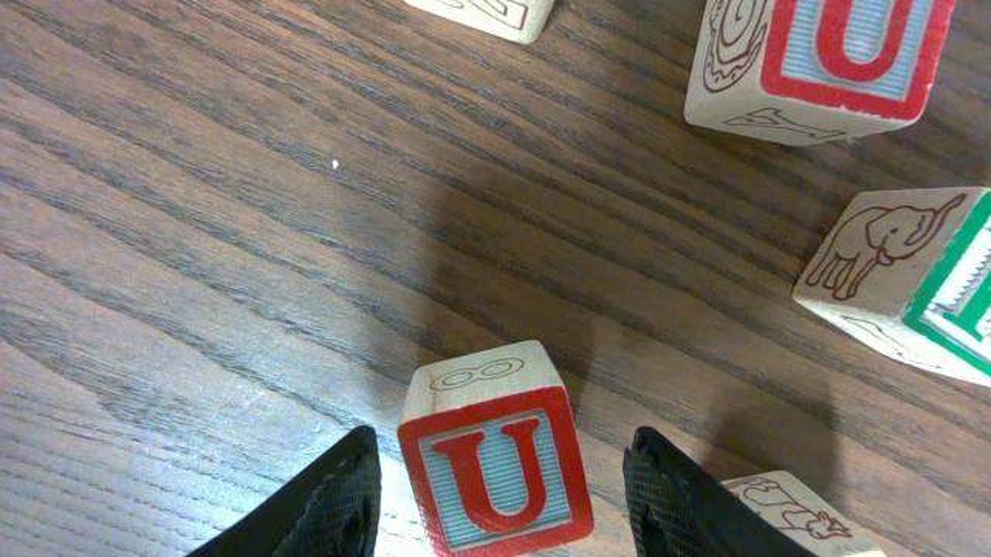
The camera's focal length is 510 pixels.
how do i move the hand so it points straight at the elephant block at (908,279), left/right and up/down
Answer: 0.076 meters to the right and 0.032 meters up
Measured only along the gripper's pointing direction, how far away from the fingertips is the elephant block at (908,279)?
Answer: roughly 0.011 meters
